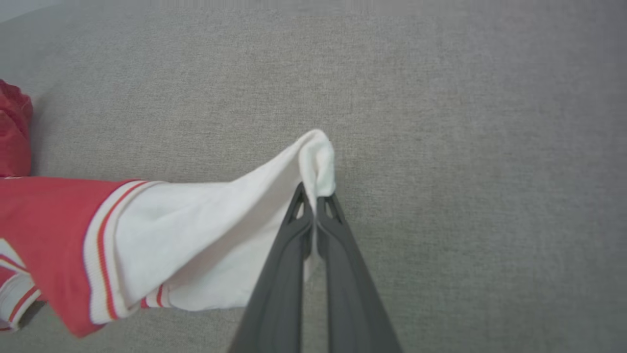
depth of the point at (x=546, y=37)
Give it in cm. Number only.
17.7
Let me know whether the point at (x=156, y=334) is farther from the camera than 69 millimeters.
Yes
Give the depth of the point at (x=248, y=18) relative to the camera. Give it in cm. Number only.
23.3
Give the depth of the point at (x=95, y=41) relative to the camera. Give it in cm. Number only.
26.9
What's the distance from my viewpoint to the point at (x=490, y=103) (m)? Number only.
0.163
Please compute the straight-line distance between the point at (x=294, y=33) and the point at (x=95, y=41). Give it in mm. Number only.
249
